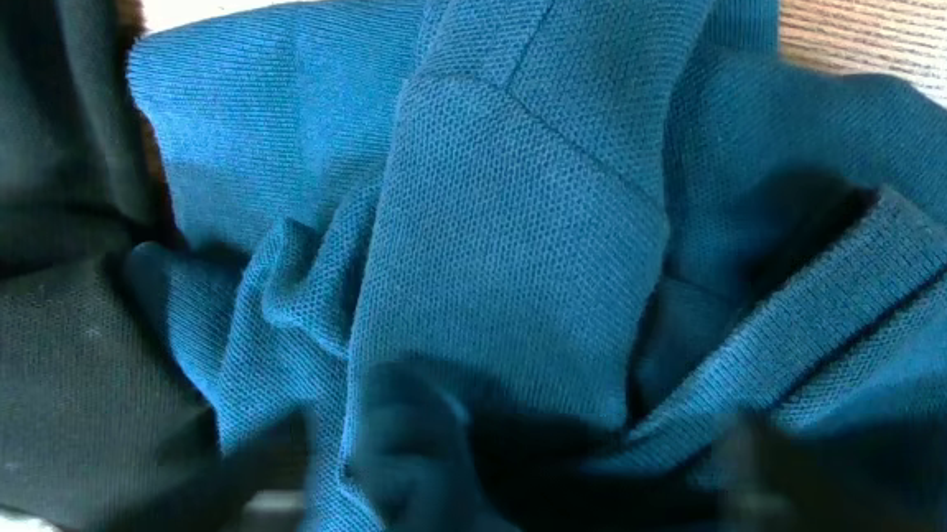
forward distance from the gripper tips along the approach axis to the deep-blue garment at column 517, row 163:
0.6 inches.
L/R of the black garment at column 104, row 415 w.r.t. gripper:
Left.
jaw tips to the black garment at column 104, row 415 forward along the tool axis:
0.9 inches.
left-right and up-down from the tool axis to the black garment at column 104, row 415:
Left: 3.9 inches / down: 0.8 inches.
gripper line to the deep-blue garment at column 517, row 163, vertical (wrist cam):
Up: 1.7 inches.
